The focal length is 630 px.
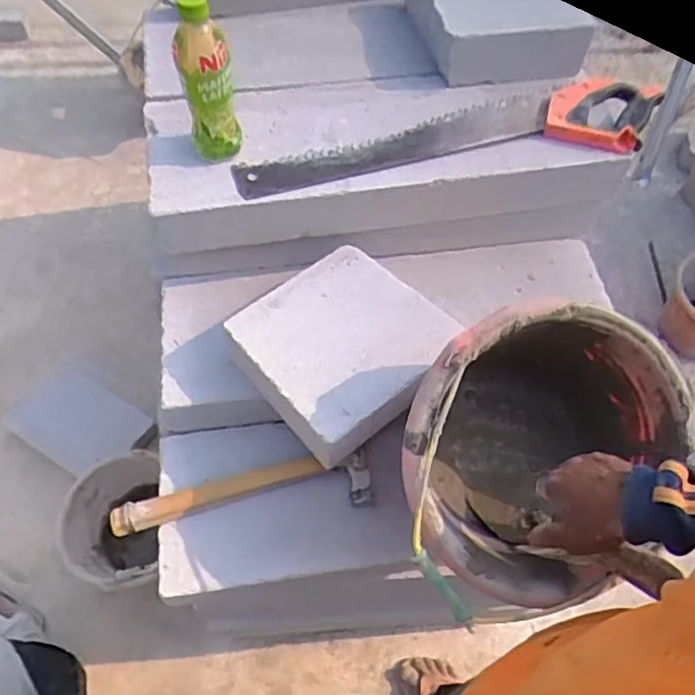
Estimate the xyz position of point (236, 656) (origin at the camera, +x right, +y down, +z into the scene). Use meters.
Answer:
(-0.237, 0.657, 1.342)

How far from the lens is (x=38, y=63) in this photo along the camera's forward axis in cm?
230.2

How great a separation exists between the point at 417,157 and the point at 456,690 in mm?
974

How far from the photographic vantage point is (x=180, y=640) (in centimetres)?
130.7

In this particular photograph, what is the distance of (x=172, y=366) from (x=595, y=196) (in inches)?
23.69

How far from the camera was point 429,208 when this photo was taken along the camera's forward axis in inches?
32.00

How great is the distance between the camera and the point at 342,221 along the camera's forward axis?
0.796 meters

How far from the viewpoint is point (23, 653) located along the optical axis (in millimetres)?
1091

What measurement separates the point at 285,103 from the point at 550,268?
436 millimetres

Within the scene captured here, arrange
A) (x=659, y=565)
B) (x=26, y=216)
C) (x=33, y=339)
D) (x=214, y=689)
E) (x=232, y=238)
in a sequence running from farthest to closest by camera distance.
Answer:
(x=26, y=216)
(x=33, y=339)
(x=214, y=689)
(x=232, y=238)
(x=659, y=565)

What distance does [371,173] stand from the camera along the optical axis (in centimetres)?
76.0

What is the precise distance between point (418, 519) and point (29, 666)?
0.867 m

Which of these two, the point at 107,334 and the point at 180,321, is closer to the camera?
the point at 180,321

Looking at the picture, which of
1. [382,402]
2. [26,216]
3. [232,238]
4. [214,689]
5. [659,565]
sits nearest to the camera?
[659,565]

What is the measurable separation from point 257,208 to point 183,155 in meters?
0.122

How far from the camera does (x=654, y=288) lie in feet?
6.922

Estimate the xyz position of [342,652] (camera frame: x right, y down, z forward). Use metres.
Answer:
(-0.011, 0.658, 1.360)

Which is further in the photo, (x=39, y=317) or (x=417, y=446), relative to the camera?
(x=39, y=317)

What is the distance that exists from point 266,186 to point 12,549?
1.176 m

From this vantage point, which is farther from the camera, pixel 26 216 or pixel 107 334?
pixel 26 216

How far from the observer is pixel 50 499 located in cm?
149.6

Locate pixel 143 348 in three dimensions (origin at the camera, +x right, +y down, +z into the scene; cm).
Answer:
(-54.6, 0.4, 168.4)

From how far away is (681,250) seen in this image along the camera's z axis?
2.122 metres
